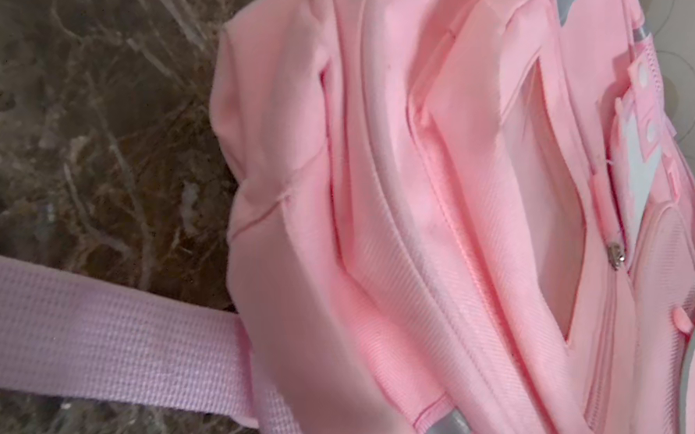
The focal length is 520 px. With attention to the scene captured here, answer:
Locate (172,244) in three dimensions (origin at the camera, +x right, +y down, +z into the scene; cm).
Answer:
(-4.9, 0.8, 16.2)

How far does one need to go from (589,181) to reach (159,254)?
0.550ft

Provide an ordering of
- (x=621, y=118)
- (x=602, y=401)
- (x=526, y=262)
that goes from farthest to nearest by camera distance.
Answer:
(x=621, y=118) → (x=602, y=401) → (x=526, y=262)

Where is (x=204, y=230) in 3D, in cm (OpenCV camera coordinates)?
(-4.2, 0.5, 16.9)

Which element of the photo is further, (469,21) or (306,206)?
(469,21)

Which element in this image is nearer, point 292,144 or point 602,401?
point 292,144

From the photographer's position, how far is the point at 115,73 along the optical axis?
0.162m

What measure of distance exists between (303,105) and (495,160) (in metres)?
0.050

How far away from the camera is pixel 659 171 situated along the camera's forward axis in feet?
1.017

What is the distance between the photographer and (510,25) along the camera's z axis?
156 mm

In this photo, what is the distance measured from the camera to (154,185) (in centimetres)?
16.2

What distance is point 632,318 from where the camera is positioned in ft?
0.724

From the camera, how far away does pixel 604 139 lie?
0.239 meters

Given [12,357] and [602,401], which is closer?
[12,357]

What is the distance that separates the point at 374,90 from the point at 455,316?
0.167 feet

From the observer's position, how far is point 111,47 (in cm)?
16.3

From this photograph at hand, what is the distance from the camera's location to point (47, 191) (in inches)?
5.73

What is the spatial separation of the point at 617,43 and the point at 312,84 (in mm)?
221

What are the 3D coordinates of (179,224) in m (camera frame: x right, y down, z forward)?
(-0.048, 0.003, 0.164)

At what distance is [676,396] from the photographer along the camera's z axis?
24.6cm

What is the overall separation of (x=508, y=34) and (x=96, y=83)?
117 millimetres

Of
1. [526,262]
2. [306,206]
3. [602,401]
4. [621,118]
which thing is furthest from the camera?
[621,118]

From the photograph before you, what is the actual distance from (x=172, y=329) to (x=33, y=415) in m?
0.034
